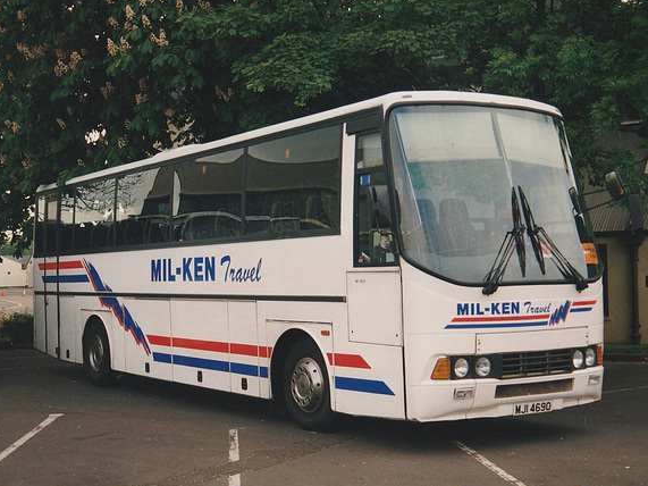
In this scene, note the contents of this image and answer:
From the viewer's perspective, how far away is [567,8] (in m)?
16.7

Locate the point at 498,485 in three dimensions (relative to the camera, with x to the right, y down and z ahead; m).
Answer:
(1.39, 1.93, 7.56)

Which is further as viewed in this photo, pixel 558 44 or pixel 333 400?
pixel 558 44

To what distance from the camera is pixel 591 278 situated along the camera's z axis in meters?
9.55

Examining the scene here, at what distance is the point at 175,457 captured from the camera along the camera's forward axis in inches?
357

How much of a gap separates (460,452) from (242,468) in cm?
212

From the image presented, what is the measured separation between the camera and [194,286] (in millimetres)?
12675

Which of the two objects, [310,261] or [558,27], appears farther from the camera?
[558,27]

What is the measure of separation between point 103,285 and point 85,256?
3.26 ft

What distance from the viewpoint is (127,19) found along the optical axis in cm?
1702

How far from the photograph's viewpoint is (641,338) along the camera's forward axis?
2508 cm

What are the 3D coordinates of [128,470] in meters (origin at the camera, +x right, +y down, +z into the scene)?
(-1.75, 2.04, 8.51)

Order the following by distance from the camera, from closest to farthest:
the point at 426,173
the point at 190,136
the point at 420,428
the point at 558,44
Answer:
the point at 426,173 → the point at 420,428 → the point at 558,44 → the point at 190,136

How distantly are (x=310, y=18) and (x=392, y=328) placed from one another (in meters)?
8.58

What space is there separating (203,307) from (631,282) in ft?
53.3

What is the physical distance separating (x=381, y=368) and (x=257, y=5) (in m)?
9.06

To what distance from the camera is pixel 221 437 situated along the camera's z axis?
10.2 m

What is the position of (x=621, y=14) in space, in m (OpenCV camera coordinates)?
(5.18, -3.99, 16.51)

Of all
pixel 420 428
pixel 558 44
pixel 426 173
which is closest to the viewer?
pixel 426 173

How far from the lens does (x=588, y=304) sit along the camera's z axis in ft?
31.4

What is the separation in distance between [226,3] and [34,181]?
5251 mm

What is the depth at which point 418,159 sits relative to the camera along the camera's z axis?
908 centimetres
